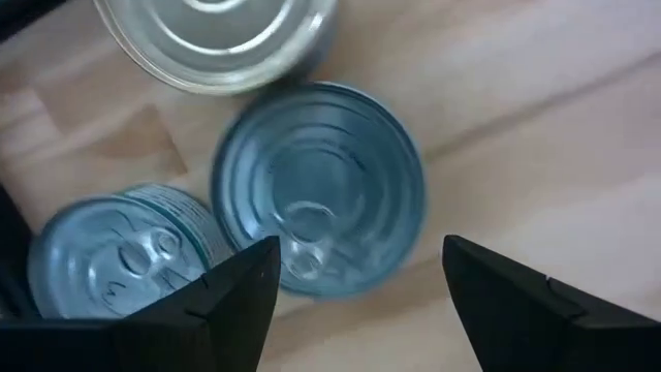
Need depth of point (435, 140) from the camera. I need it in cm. 15.6 centimetres
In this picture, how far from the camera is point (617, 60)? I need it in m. 0.142 metres
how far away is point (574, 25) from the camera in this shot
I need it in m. 0.141 metres
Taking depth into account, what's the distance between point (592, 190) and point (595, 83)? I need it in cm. 4.8 centimetres
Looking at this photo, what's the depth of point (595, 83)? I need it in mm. 145 millimetres
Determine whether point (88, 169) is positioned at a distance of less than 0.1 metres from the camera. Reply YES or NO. NO
